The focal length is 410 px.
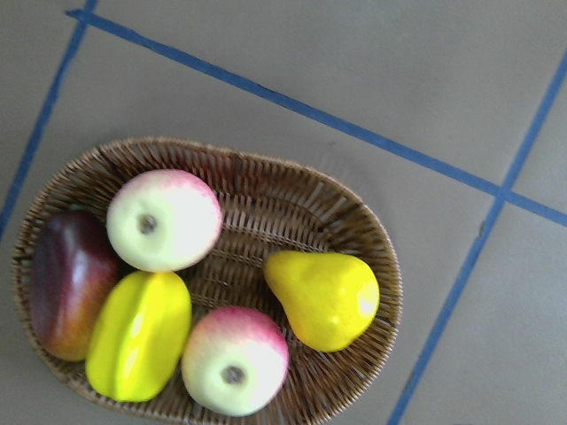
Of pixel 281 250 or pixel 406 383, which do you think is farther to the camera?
pixel 406 383

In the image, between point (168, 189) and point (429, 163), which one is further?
point (429, 163)

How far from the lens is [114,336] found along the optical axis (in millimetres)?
272

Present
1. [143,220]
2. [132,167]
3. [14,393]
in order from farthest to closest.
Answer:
[14,393] → [132,167] → [143,220]

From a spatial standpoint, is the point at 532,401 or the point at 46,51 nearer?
the point at 46,51

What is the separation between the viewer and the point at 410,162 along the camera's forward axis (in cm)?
35.9

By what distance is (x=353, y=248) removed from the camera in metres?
0.323

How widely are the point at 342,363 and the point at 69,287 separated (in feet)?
0.685

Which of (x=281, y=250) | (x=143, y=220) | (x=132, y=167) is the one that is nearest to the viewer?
(x=143, y=220)

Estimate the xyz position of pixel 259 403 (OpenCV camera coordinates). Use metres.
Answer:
(-0.018, 0.134, 0.285)

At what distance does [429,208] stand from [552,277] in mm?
130

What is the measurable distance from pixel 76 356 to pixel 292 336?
162 millimetres

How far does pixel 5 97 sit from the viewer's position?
352 millimetres

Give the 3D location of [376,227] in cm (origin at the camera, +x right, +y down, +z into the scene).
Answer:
(6.8, 1.3, 30.7)

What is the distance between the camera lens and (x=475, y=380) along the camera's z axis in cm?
37.8

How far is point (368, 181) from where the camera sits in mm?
360

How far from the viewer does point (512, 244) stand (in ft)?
1.203

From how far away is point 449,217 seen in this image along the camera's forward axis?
36.4 centimetres

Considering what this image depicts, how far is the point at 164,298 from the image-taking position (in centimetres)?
28.2

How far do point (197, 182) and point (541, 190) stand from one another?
29.9 centimetres

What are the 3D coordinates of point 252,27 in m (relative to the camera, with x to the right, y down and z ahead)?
(-0.028, -0.157, 0.349)

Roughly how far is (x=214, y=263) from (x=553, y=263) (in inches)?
11.86

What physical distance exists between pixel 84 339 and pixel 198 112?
0.653 feet
